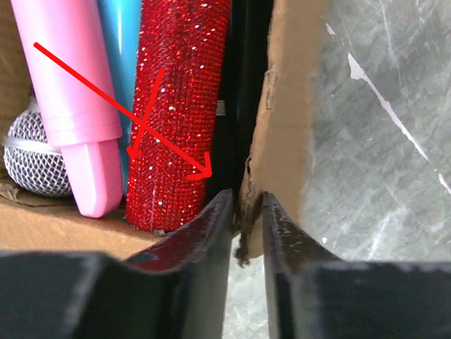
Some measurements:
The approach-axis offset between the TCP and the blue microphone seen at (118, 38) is 60 millimetres.
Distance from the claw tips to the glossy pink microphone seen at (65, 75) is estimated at 99 millimetres.
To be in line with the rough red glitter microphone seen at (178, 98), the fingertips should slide 31 millimetres left.
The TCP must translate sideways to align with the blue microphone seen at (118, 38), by 62 millimetres left.
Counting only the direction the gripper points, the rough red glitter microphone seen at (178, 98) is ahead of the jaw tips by 28 millimetres.
